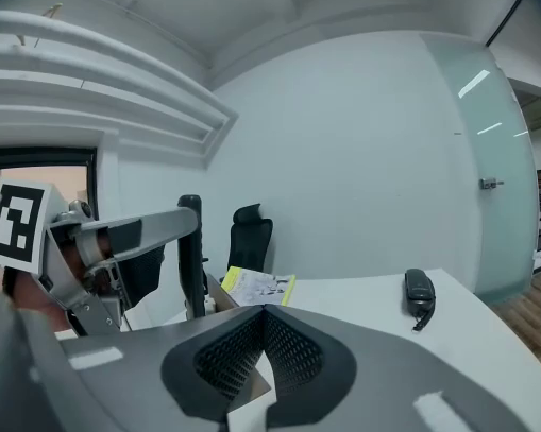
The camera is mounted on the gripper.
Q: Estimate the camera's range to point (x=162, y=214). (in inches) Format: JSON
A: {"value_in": 4.5}
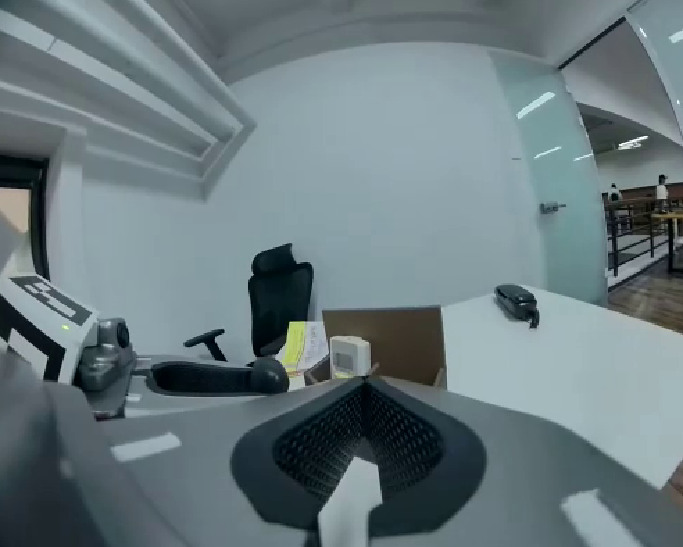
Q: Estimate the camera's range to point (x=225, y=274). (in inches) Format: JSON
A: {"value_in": 56.3}
